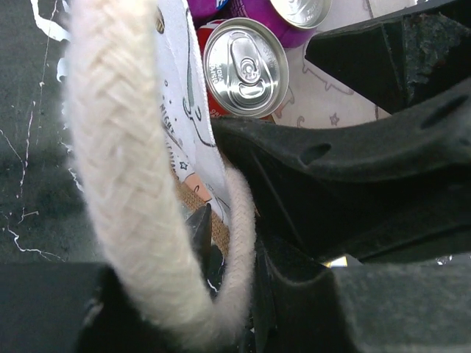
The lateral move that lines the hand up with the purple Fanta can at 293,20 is 0.04 meters to the right.
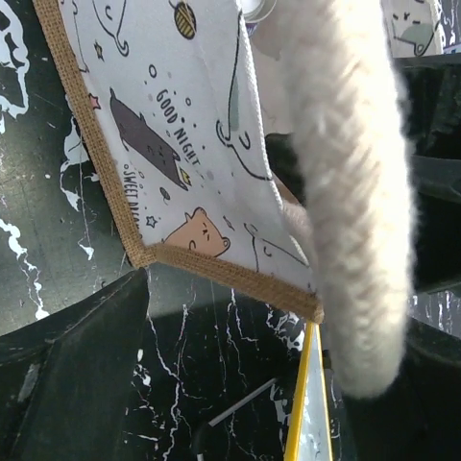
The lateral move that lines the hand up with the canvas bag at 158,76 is 0.03 meters to the left.
